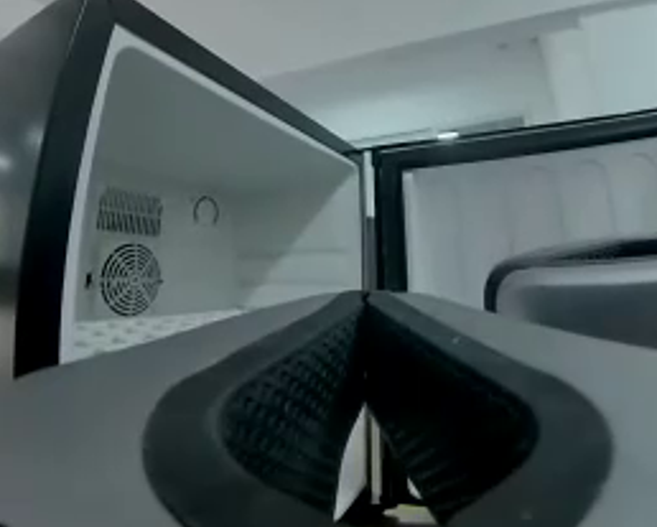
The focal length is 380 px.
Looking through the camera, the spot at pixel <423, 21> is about 220 centimeters away.
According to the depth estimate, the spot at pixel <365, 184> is 57 centimeters from the camera.
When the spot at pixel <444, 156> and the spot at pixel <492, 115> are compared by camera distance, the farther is the spot at pixel <492, 115>.
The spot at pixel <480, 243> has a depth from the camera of 52 centimeters.
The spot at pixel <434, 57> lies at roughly 250 centimeters from the camera.
